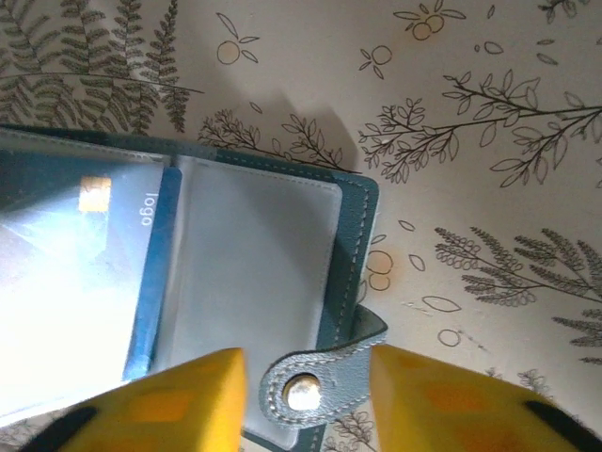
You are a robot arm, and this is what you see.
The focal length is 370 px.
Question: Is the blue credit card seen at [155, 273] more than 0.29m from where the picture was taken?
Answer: no

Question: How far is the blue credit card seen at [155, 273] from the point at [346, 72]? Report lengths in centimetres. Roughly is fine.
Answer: approx 9cm

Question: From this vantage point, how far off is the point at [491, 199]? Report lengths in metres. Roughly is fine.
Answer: 0.11m from the camera.

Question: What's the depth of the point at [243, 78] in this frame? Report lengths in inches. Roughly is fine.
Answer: Looks like 5in.

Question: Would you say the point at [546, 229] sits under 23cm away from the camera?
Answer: yes

